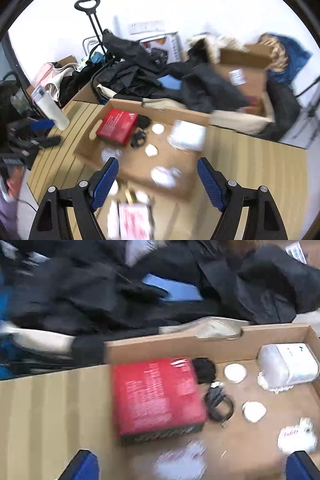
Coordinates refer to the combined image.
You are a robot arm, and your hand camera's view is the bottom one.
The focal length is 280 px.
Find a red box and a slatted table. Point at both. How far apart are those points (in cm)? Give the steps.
Red box: pixel (155, 399), depth ≈ 34.0 cm
Slatted table: pixel (20, 415), depth ≈ 34.9 cm
Offset in the image plane ≈ 20.6 cm
Depth offset = 34.9 - 34.0 = 0.9 cm
Distance = √(offset in the image plane² + depth offset²) = √(20.6² + 0.9²) = 20.6 cm
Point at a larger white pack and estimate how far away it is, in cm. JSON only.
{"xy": [288, 364], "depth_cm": 38.2}
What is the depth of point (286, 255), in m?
0.410
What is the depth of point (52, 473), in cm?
30.7
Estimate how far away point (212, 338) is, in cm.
38.8
